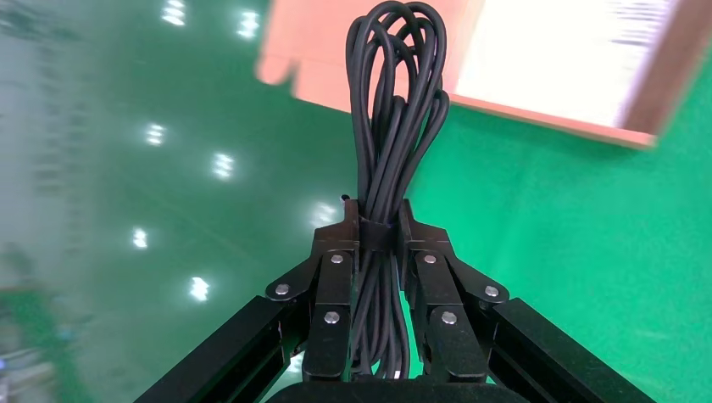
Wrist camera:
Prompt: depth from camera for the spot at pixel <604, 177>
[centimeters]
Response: 31.4 centimeters

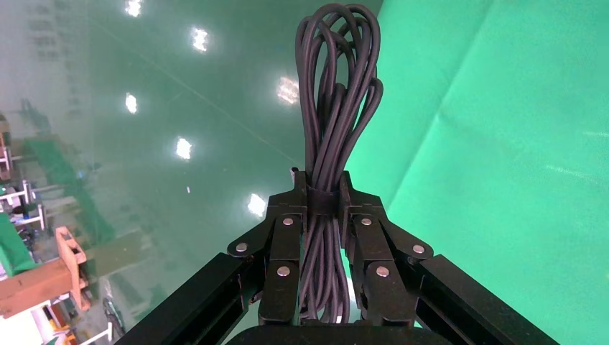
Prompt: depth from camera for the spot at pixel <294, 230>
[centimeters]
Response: 11.7 centimeters

